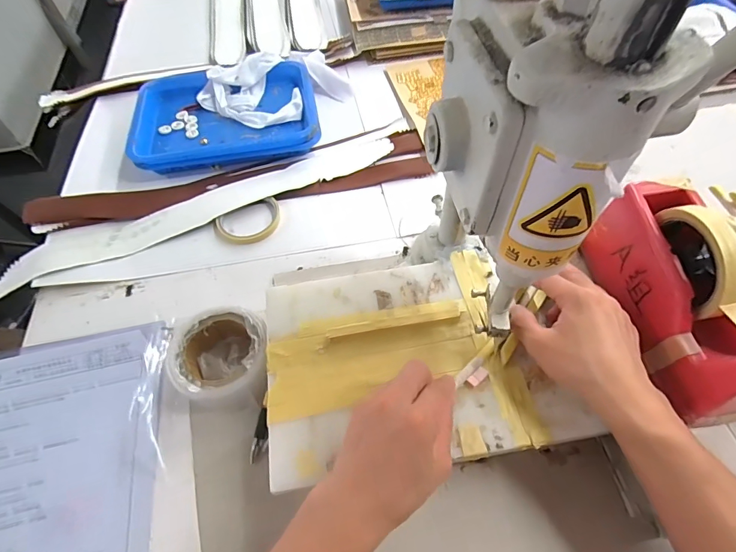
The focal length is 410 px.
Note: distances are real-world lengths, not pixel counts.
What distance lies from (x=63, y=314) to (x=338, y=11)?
78.8 cm

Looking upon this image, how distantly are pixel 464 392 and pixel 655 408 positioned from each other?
142mm

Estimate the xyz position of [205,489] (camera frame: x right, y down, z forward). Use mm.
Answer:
(-153, 201, 383)

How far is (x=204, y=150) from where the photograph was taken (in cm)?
62.3

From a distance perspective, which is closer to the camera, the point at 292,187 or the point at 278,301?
the point at 278,301

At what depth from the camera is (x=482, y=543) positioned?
0.356 metres

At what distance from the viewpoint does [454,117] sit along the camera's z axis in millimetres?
231

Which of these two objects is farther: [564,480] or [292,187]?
[292,187]

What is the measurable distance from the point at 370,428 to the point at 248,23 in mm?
826

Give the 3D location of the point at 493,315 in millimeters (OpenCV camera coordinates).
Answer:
(109, 34, 352)

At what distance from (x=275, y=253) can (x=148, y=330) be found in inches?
6.87

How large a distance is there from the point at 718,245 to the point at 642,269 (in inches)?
2.34

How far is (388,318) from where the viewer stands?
1.336 feet

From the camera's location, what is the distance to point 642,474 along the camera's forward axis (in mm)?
300

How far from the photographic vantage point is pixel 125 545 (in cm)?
35.6

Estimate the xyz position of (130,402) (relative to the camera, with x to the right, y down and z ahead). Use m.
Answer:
(-0.246, 0.132, 0.421)

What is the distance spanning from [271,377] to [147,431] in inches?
5.70

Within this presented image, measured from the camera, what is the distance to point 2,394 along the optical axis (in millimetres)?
431

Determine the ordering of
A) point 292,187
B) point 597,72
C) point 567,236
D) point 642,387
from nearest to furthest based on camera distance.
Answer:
1. point 597,72
2. point 567,236
3. point 642,387
4. point 292,187

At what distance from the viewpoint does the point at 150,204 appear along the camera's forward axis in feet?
1.893

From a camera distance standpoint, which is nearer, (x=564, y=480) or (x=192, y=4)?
(x=564, y=480)

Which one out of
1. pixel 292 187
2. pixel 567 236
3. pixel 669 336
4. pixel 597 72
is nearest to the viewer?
pixel 597 72

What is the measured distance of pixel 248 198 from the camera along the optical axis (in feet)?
1.897
